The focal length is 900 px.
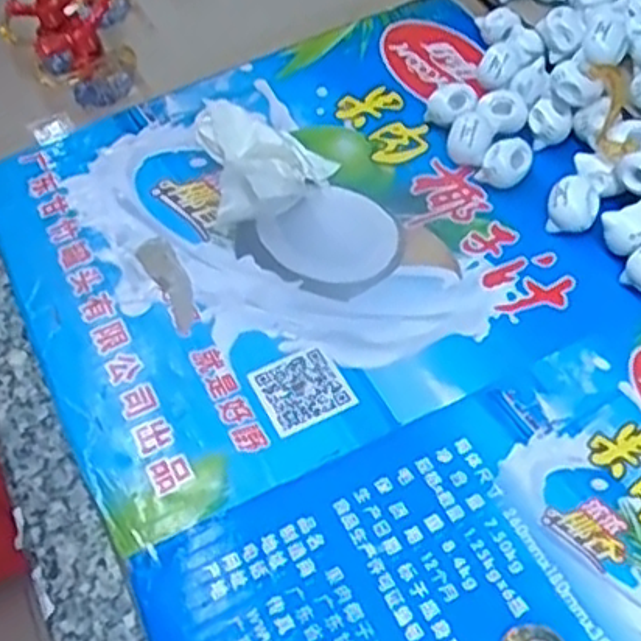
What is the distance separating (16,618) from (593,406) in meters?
1.040

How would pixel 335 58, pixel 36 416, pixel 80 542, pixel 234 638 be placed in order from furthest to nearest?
pixel 335 58 > pixel 36 416 > pixel 80 542 > pixel 234 638

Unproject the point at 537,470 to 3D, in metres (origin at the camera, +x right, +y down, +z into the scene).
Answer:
(0.081, 0.056, 0.342)

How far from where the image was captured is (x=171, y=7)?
0.569 metres

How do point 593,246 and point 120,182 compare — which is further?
point 120,182

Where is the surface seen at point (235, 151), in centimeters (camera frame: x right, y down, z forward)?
(-4.0, -7.9, 41.6)

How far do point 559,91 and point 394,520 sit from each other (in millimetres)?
226

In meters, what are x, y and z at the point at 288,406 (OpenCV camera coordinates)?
(-0.013, 0.035, 0.367)

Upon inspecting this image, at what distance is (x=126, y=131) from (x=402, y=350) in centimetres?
20.9

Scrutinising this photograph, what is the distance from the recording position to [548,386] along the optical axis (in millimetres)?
366

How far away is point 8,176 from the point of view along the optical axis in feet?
1.559

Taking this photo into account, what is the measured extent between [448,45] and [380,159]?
0.101 metres

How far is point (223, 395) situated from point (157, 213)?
12.1 centimetres

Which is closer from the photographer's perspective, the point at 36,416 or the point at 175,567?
the point at 175,567

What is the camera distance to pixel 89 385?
0.383 metres

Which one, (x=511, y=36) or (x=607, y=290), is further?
(x=511, y=36)

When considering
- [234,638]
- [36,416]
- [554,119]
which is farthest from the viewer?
[554,119]

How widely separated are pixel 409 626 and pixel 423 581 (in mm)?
17

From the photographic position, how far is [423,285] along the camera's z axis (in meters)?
0.402

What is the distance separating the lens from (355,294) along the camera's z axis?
40.6 cm

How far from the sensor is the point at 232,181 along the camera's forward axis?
416mm

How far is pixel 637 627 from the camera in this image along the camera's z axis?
30.5 centimetres

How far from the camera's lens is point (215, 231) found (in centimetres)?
43.3
